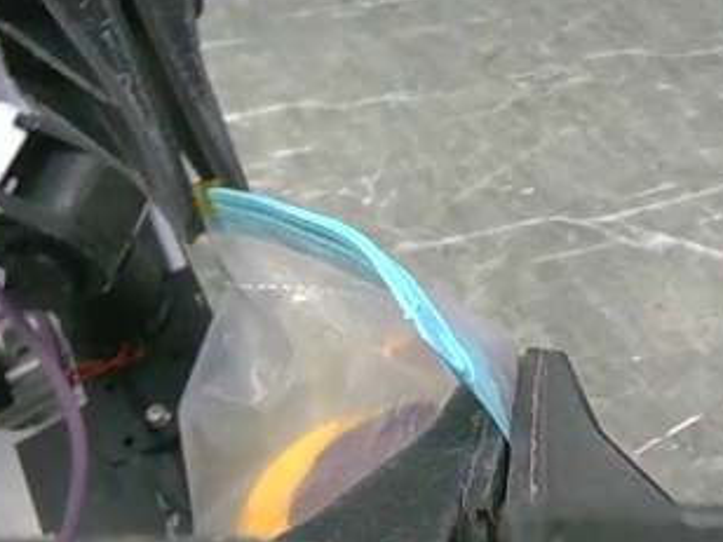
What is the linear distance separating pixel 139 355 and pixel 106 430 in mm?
47

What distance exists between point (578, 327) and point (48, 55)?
1.262 ft

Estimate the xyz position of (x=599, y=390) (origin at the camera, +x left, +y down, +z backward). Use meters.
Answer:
(-0.136, 0.068, -0.569)

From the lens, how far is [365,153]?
2.329 feet

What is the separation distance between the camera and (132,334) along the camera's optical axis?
62.9 centimetres

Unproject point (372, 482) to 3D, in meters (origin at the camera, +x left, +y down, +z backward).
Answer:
(-0.001, 0.019, -0.095)

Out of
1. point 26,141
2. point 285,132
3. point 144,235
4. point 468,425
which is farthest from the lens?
point 285,132

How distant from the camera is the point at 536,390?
118 mm

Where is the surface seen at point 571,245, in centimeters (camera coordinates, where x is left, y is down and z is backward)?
(-13.2, -1.6, -62.9)

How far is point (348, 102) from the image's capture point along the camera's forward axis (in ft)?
2.430

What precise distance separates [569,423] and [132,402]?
0.540 m

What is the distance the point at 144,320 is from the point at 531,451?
549 mm

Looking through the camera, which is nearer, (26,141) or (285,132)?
(26,141)

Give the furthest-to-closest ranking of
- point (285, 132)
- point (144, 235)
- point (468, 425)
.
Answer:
point (285, 132) → point (144, 235) → point (468, 425)

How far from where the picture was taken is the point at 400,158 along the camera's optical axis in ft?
2.299

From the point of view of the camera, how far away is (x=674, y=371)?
563 millimetres

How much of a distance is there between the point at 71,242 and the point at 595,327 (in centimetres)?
28.6

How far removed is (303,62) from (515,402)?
683 mm

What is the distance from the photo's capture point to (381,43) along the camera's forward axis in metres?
0.768

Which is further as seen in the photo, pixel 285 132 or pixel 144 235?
pixel 285 132

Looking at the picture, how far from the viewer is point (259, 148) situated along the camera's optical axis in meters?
0.733

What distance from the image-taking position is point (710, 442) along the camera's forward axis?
0.535 metres

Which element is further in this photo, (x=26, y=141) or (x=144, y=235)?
(x=144, y=235)
